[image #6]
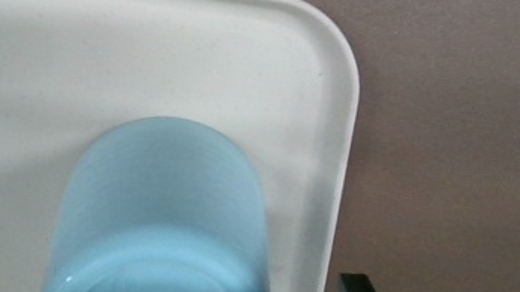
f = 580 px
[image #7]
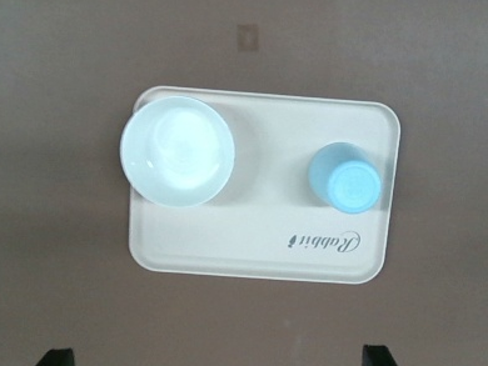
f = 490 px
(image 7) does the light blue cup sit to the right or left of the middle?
Right.
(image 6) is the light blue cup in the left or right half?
Left.
